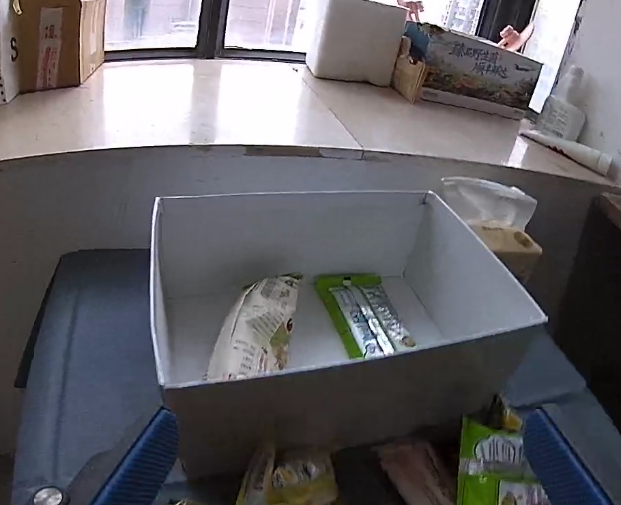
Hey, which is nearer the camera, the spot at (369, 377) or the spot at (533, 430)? spot at (533, 430)
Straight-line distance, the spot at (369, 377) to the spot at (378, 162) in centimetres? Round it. 32
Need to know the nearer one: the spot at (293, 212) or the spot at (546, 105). spot at (293, 212)
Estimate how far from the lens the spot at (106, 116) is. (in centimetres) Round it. 50
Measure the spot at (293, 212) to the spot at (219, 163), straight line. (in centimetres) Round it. 12
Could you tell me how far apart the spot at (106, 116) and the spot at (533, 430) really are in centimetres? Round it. 58
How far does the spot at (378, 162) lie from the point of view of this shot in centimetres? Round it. 51
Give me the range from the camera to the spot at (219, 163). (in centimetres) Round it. 46
